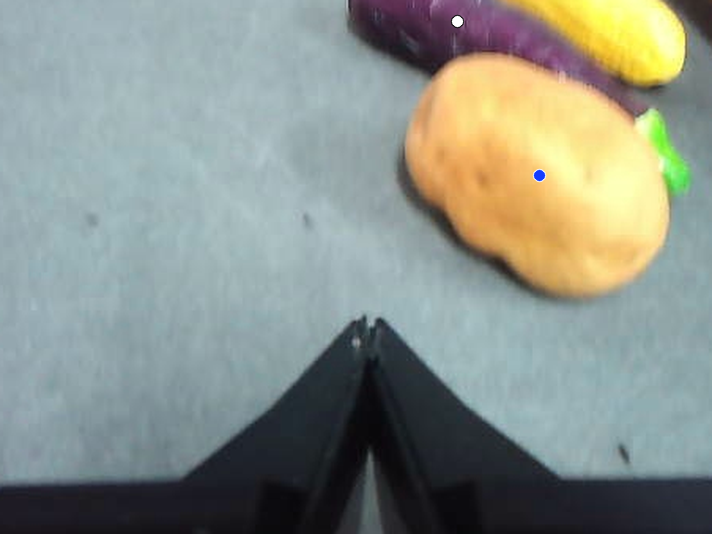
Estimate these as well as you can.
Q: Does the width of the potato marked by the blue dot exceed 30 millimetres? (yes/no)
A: yes
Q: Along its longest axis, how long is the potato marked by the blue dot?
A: My estimate is 90 millimetres.
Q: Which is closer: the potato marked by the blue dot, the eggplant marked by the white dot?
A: It's the potato.
